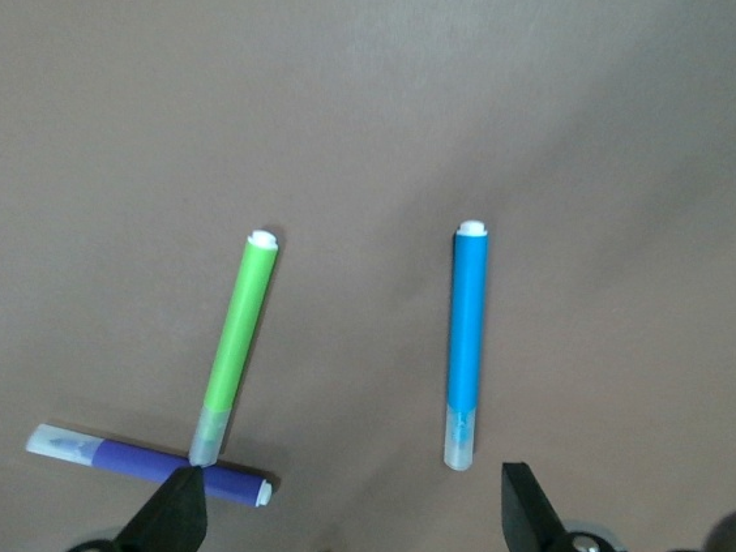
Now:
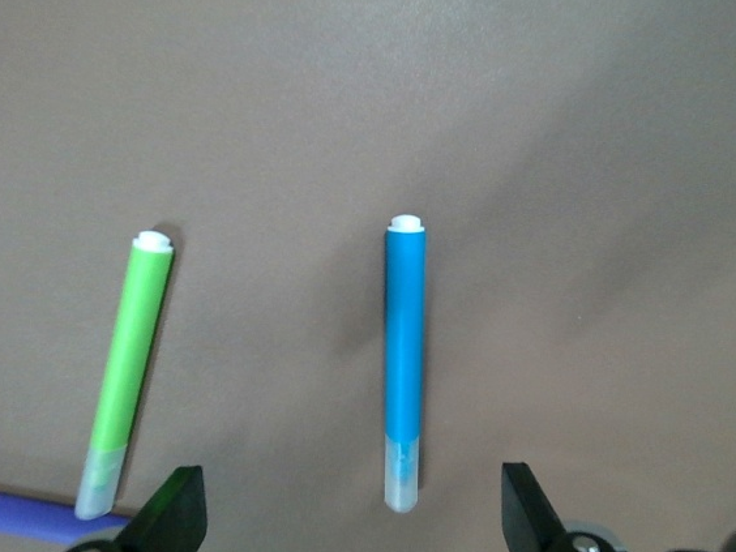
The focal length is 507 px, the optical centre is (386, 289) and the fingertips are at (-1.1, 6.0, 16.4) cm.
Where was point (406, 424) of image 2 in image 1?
[466, 397]
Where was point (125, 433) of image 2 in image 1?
[231, 398]
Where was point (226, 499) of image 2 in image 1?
[309, 456]
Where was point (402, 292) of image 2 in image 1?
[467, 286]
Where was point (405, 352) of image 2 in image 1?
[467, 336]
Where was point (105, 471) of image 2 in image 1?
[214, 428]
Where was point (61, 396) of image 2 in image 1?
[180, 365]
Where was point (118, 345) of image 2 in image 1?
[229, 325]
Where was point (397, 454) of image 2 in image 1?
[457, 421]
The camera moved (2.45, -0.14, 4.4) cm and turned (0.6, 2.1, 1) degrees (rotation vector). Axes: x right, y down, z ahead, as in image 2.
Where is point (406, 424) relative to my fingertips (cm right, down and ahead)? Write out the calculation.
Same point in image 1: (466, 397)
Lens distortion: small
With the camera's turn undone = (466, 397) rotated by (-0.6, -2.1, -1) degrees = (449, 401)
Disparity in x = 449 - 406 = 43 px
Pixels from centre = 449 - 386 = 63 px
Depth = (focal length × move right - pixels from centre × move ahead) / disparity = (507 × 2.45 - 63 × 4.4) / 43 = (1242.15 - 277.2) / 43 = 964.95 / 43 = 22.4 cm
Right of the camera = (x - centre x) × depth / focal length = (406 - 386) × 22.4 / 507 = 0.9 cm
Down from the camera = (y - centre y) × depth / focal length = (424 - 289) × 22.4 / 507 = 6.0 cm
From the fingertips = (right, down, depth) - fingertips = (0.9, 6.0, 22.4) - (-1.1, 6.0, 16.4) = (2.0, 0.0, 6.0) cm
If I closed now, would that point be between the fingertips? no
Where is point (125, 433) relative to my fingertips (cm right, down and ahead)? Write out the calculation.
Same point in image 1: (231, 398)
Lens distortion: small
With the camera's turn undone = (231, 398) rotated by (-0.6, -2.1, -1) degrees = (212, 408)
Disparity in x = 212 - 125 = 87 px
Pixels from centre = 212 - 386 = -174 px
Depth = (focal length × move right - pixels from centre × move ahead) / disparity = (507 × 2.45 - (-174) × 4.4) / 87 = (1242.15 - (-765.6)) / 87 = 2007.75 / 87 = 23.1 cm
Right of the camera ≈ -12.0 cm
Down from the camera ≈ 6.7 cm
From the fingertips = (right, down, depth) - fingertips = (-12.0, 6.7, 23.1) - (-1.1, 6.0, 16.4) = (-10.9, 0.7, 6.7) cm
If I closed now, would that point be between the fingertips? no
